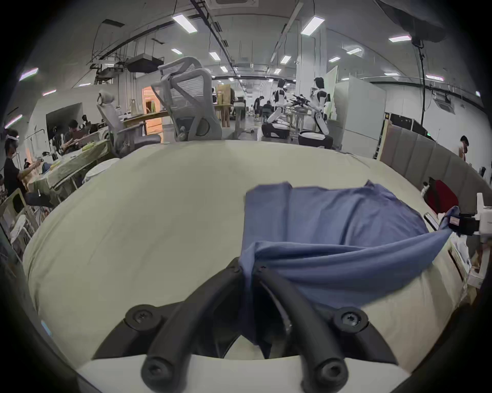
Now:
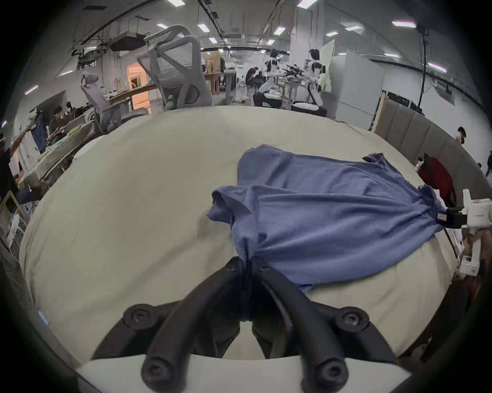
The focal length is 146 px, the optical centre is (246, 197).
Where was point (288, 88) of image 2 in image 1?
[295, 118]
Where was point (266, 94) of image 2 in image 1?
[274, 124]
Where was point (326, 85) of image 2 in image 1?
[332, 113]
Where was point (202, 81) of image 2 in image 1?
[213, 115]
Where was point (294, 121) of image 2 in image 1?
[301, 156]
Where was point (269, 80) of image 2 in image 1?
[277, 110]
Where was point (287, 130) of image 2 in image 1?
[293, 168]
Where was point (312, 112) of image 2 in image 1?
[318, 143]
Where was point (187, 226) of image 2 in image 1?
[196, 271]
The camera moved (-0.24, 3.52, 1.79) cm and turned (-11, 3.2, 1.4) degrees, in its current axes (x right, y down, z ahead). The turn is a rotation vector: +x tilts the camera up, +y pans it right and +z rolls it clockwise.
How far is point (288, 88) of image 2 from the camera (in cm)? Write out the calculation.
In image 1: (295, 118)
Lens distortion: too large to triangulate
Depth ≈ 293.8 cm
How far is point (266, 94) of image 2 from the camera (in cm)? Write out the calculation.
In image 1: (274, 124)
Lens distortion: too large to triangulate
Depth ≈ 280.7 cm
